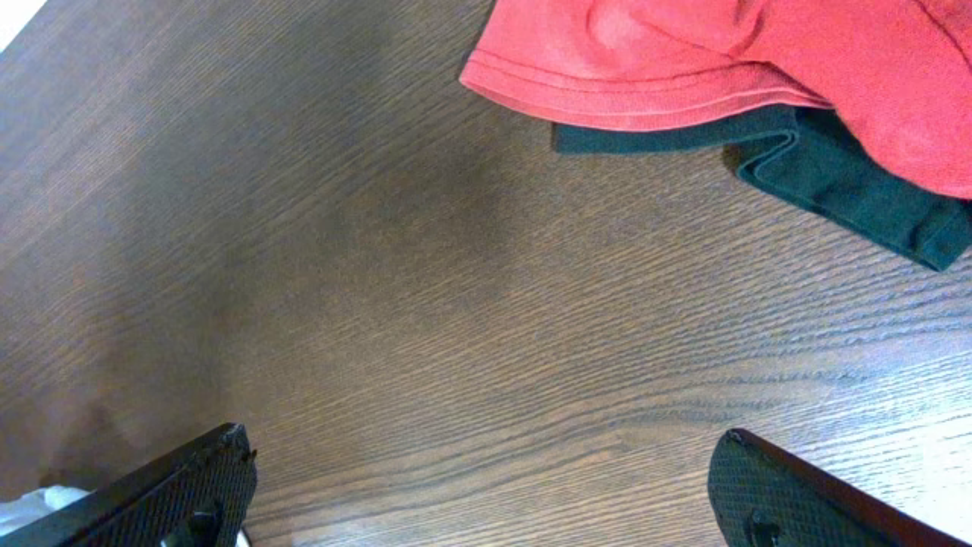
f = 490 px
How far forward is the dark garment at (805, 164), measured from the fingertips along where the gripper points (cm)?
11.4

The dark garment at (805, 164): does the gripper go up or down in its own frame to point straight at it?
up

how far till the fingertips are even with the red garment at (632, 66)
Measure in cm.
15.1

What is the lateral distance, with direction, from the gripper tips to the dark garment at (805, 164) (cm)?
12.2 right

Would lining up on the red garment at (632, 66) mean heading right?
yes

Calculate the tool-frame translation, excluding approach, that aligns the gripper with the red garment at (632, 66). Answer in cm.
6.2 right, then 6.4 up

